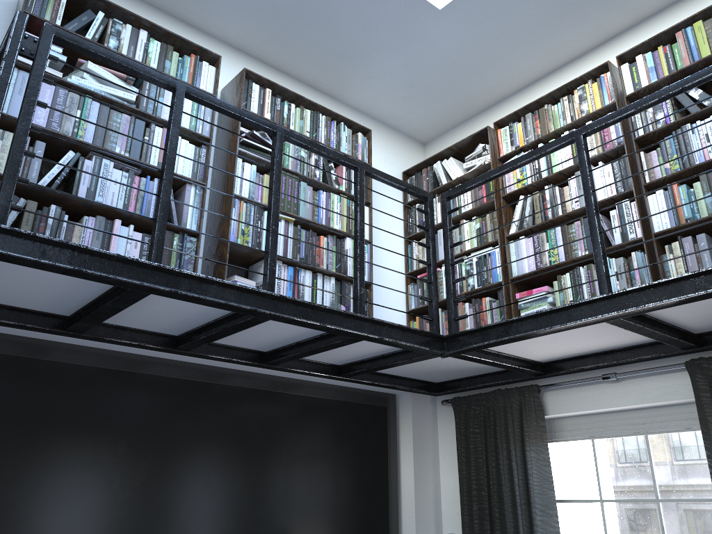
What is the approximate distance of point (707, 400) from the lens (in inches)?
117

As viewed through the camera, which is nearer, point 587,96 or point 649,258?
point 649,258

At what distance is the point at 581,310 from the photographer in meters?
2.67

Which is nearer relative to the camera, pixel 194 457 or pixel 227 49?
pixel 194 457

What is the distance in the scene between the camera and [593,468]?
3.54 meters

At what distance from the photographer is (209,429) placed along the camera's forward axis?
333 cm

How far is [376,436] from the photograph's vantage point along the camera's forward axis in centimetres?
408

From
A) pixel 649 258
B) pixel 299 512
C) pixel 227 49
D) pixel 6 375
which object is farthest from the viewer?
pixel 227 49

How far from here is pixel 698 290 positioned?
7.61ft

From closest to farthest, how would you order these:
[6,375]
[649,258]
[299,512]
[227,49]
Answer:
[6,375], [649,258], [299,512], [227,49]

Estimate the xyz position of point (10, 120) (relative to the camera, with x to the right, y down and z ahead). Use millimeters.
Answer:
(-1542, -543, 2752)

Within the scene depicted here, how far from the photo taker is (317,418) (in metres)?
3.81

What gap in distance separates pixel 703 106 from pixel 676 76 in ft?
0.71

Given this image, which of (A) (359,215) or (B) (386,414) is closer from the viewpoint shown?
(A) (359,215)

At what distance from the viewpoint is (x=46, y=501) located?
274 cm

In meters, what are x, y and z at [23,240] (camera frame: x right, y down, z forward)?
(-1.09, 0.00, 2.02)

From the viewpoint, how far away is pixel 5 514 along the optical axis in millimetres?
2622

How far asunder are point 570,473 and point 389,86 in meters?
2.84

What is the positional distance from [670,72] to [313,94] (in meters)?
2.33

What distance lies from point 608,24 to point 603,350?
2.06 meters

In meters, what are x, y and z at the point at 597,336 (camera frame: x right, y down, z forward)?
(1.24, 0.48, 3.15)

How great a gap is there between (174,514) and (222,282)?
55.8 inches

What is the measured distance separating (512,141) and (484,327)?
161cm
